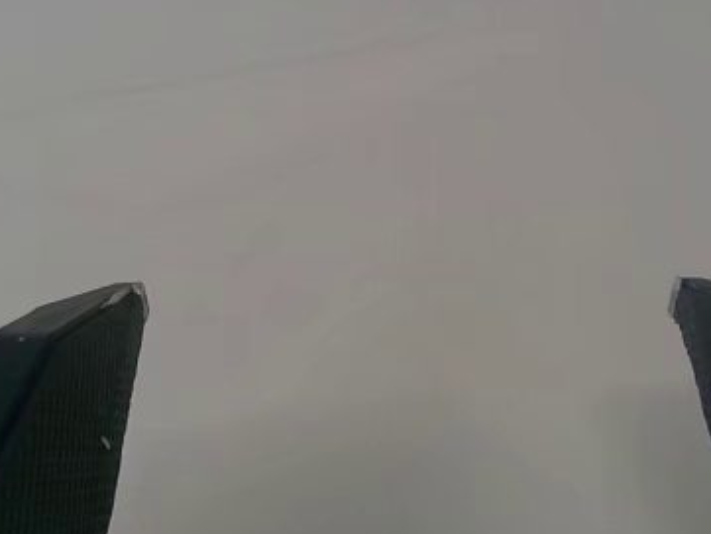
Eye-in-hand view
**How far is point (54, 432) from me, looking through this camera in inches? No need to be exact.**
roughly 3 in

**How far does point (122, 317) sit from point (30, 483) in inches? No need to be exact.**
roughly 1 in

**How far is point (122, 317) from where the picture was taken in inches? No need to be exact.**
roughly 4 in

